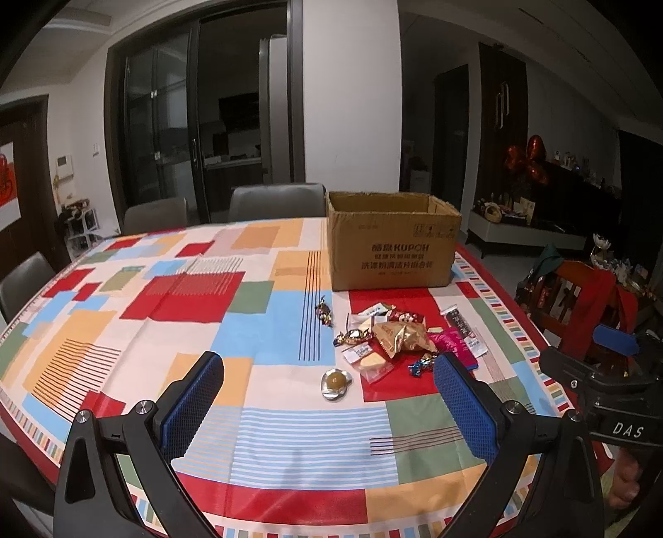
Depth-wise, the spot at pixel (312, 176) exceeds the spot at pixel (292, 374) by 116.9 centimeters.
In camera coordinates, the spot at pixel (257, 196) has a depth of 88.4 centimeters.
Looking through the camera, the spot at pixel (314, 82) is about 115.5 centimeters away.
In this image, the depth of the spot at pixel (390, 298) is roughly 44.4 centimeters.
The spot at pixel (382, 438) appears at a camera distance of 22.9 centimeters.
